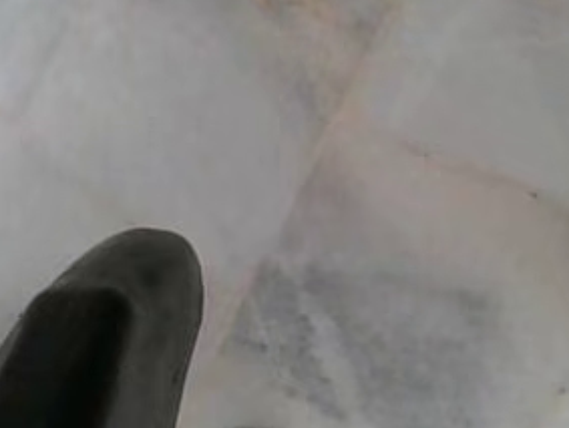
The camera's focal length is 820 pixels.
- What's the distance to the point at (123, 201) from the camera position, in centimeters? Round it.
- Somewhere near 66 cm.
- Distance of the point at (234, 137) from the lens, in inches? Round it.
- Around 26 in.
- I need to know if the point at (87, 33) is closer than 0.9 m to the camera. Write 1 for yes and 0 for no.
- 1
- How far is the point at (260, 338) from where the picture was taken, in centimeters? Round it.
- It's 66 cm away.
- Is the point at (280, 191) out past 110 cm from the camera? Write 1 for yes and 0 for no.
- 0
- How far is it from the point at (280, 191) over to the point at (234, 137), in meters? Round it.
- About 0.06 m apart.
